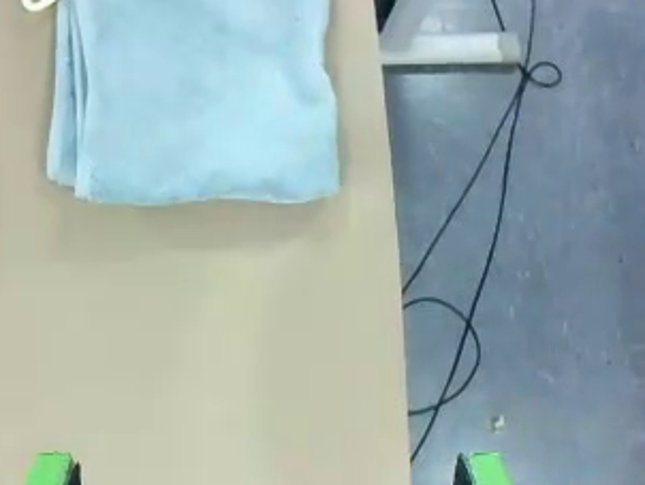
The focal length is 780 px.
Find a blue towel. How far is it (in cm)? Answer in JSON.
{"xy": [195, 97], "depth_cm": 45.0}
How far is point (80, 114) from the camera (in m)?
0.454
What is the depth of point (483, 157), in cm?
139.6
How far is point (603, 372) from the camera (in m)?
1.360
